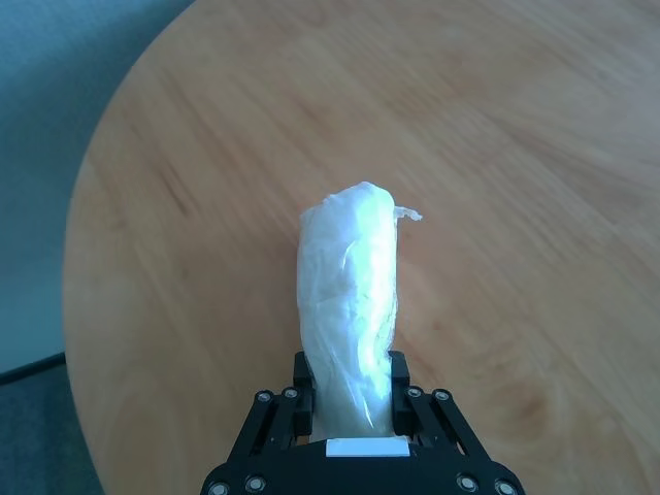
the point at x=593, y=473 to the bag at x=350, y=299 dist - 130 millimeters
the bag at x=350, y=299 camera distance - 160 millimeters
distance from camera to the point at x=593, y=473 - 171 millimeters
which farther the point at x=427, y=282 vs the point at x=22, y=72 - the point at x=22, y=72
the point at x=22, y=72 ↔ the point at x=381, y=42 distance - 343 millimeters
